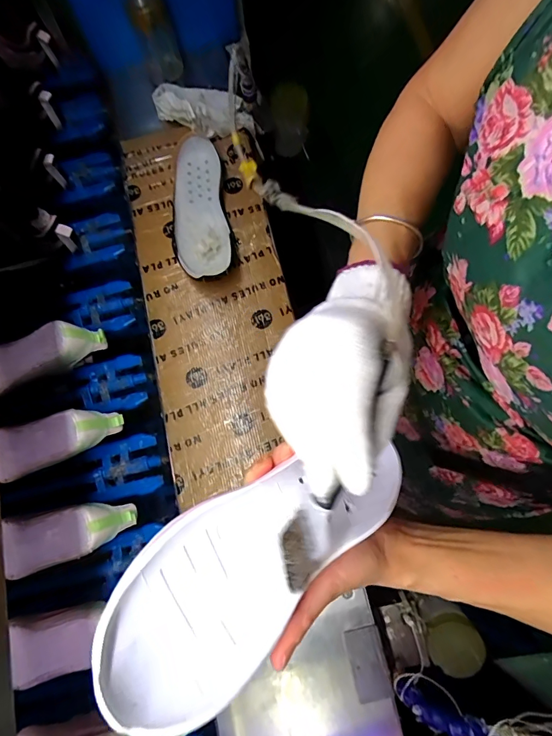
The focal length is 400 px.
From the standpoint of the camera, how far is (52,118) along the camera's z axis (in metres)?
0.67

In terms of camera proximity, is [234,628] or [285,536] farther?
[285,536]

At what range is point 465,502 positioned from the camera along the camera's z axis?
1.675ft

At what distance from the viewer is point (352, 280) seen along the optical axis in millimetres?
302

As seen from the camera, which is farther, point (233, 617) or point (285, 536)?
point (285, 536)

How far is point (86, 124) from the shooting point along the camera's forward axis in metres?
0.70

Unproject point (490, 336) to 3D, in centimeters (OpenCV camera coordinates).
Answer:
(13.6, -2.0, 26.1)

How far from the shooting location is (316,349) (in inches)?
9.31

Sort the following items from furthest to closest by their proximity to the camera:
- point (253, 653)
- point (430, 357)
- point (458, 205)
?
point (430, 357), point (458, 205), point (253, 653)

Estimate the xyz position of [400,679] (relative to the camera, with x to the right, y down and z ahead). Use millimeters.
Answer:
(153, 387, 511)

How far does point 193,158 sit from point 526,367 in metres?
0.61

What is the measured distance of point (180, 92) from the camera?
658 millimetres

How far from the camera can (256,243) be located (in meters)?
0.67

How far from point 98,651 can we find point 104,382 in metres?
0.52

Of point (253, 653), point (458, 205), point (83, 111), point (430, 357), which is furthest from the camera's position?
point (83, 111)

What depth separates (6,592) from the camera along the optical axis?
602mm

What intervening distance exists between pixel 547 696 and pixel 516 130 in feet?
2.96

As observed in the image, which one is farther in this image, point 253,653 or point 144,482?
point 144,482

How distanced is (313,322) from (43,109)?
701mm

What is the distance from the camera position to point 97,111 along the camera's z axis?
0.72 metres

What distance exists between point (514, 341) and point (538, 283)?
4.0 cm

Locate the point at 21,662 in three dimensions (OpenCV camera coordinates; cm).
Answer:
(-34.2, 39.5, 53.8)

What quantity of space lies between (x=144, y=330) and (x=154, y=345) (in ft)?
0.82
